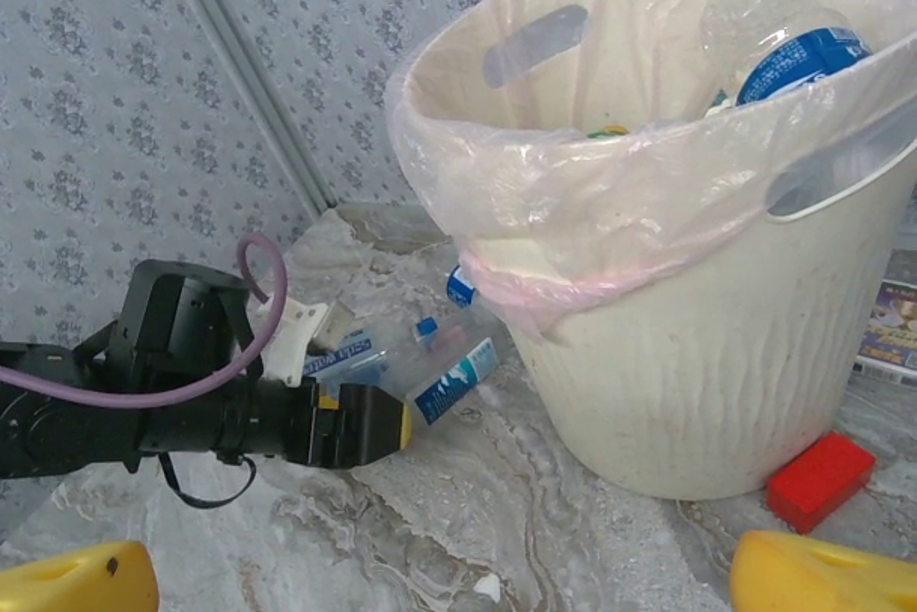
The left/right displacement of the bin at pixel (661, 282) relative to the tool tip is 98 mm to the right.
